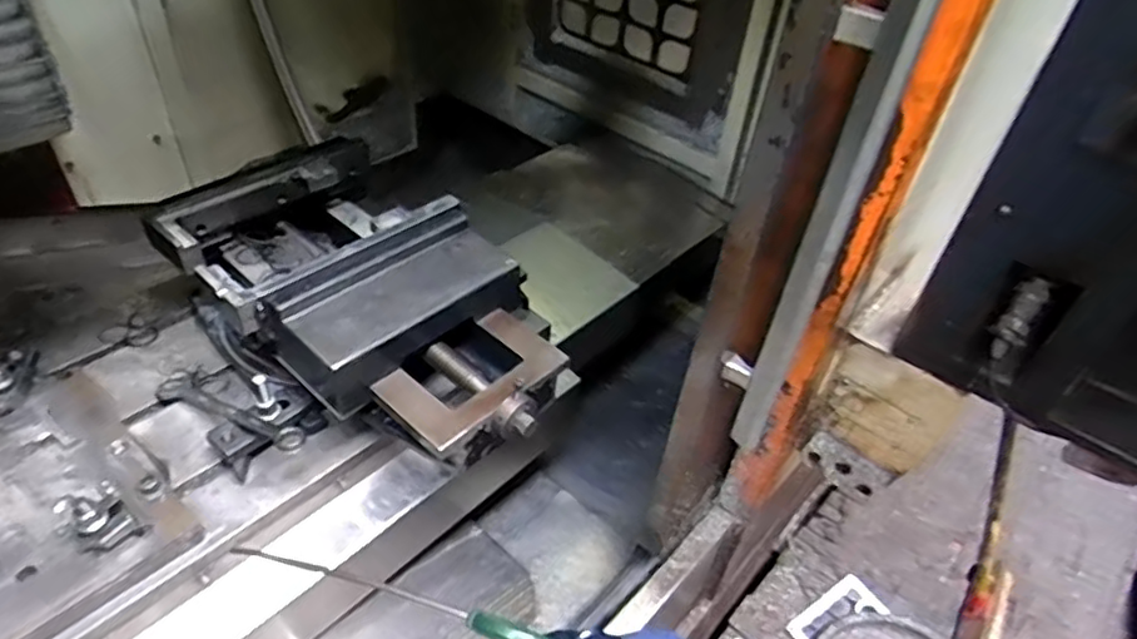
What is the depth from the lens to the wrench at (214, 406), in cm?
92.3
